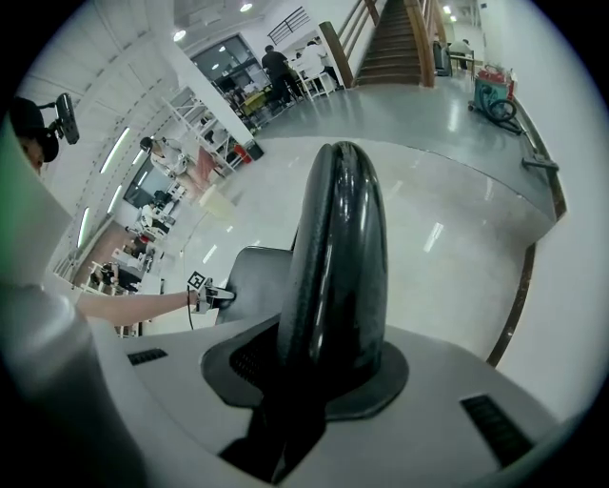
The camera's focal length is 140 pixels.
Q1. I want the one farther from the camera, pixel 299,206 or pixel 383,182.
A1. pixel 299,206

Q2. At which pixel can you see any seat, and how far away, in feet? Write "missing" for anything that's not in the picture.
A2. 255,278, 1.6 feet

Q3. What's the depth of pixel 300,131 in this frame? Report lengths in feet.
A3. 4.6 feet

